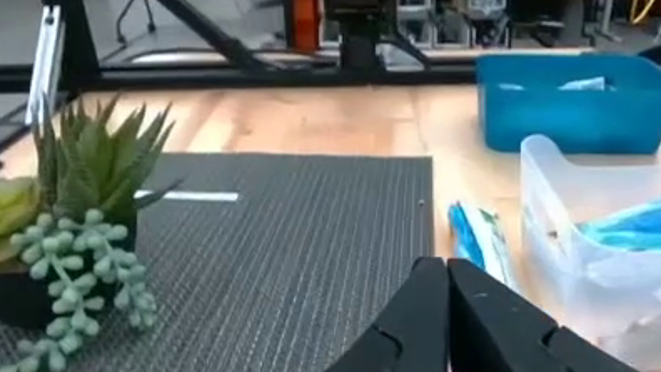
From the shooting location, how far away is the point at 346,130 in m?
0.576

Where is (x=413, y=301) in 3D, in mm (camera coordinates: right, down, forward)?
(13, 18, 82)

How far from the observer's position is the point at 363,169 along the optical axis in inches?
19.31

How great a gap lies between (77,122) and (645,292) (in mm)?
298

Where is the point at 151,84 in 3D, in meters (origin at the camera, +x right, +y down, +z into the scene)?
(-0.232, -0.134, 0.740)

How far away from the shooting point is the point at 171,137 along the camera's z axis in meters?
0.583

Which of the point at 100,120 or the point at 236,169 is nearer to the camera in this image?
the point at 100,120

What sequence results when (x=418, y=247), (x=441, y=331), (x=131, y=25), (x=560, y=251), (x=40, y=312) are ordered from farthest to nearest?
(x=131, y=25)
(x=418, y=247)
(x=40, y=312)
(x=560, y=251)
(x=441, y=331)

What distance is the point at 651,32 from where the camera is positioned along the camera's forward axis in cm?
310.2

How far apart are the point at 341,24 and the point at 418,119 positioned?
7.05 inches

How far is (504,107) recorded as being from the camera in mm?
490

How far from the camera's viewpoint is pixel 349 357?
0.066 metres

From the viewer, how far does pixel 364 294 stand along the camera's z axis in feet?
1.093

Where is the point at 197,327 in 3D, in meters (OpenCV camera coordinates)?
(-0.074, 0.081, 0.318)

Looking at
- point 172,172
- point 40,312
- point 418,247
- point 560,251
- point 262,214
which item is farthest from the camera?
point 172,172

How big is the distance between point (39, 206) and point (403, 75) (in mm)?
503

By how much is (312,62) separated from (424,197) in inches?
15.39

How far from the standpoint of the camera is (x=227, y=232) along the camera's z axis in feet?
1.336

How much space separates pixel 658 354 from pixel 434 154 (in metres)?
0.291

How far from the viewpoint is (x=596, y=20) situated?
2.869 m

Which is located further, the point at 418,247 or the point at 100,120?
the point at 418,247

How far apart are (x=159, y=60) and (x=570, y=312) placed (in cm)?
75.1
